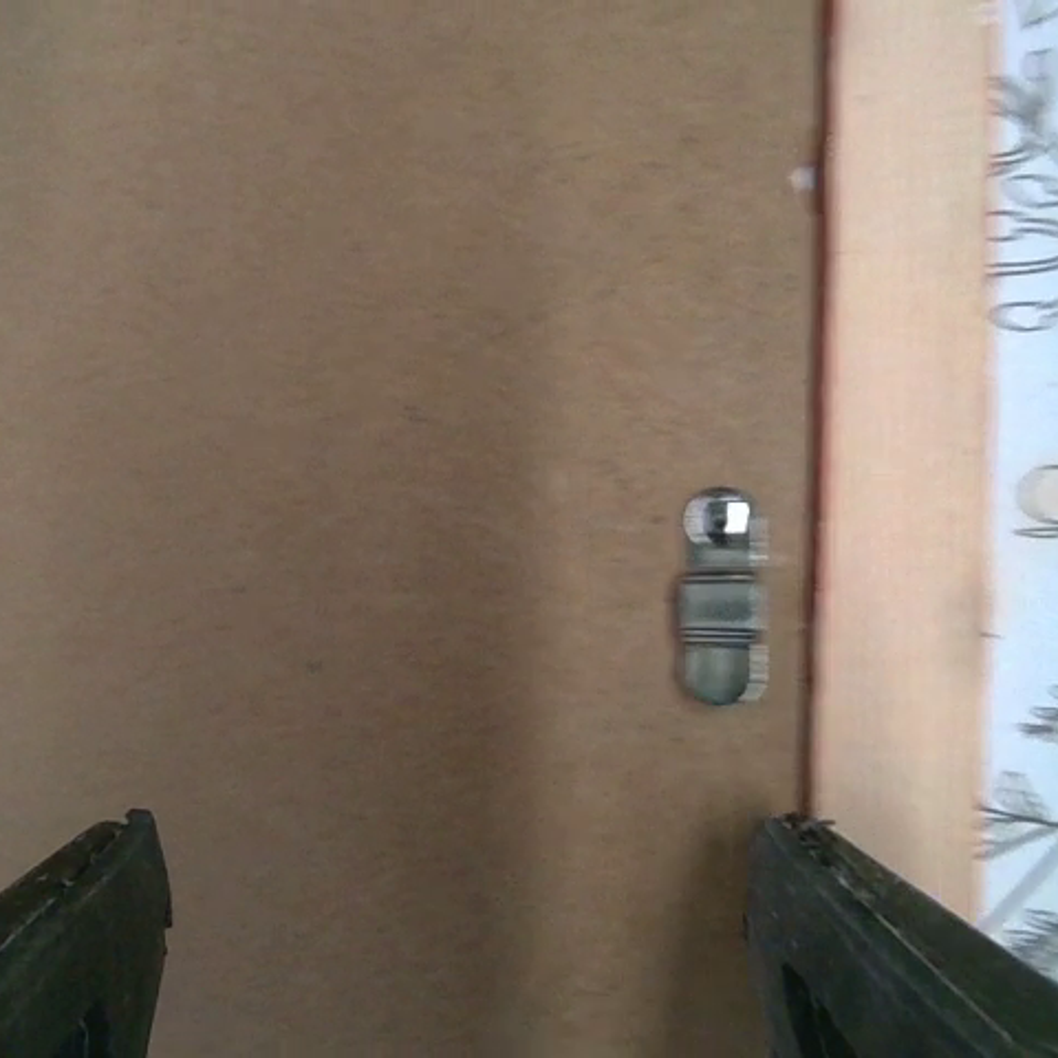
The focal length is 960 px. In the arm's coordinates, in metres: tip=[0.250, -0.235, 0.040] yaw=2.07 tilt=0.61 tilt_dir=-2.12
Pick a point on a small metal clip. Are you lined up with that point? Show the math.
Small metal clip: at (724, 629)
Spot straight below the gripper: (497, 835)
Error right in the picture ≈ 0.025 m
Error up in the picture ≈ 0.024 m
Picture right, in the arm's axes = (cos(yaw), sin(yaw)) = (cos(2.07), sin(2.07)) = (-0.479, 0.878)
Picture up, in the arm's axes = (-sin(yaw), cos(yaw)) = (-0.878, -0.479)
Move = error right × picture right + error up × picture up = 0.025 × (-0.479, 0.878) + 0.024 × (-0.878, -0.479) = (-0.033, 0.010) m
New position = tip + move = (0.250, -0.235) + (-0.033, 0.010) = (0.217, -0.225) m
Length of the move = √((-0.033)² + 0.010²) = 0.034 m
Lined up (within 0.02 m)? 0.034 ≥ 0.02, so no
